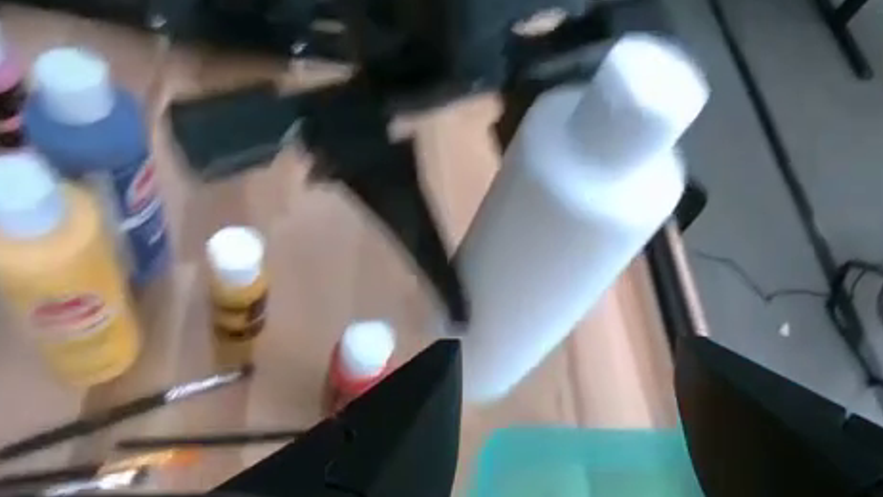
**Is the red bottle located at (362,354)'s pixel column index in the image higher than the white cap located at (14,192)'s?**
yes

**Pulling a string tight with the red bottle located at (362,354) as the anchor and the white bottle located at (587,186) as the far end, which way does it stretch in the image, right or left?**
right

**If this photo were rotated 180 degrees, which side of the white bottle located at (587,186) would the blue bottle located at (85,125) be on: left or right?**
right

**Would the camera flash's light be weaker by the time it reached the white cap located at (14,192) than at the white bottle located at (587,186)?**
yes

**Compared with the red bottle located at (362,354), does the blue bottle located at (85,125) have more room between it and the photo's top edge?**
no

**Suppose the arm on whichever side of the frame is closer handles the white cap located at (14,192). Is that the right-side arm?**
no

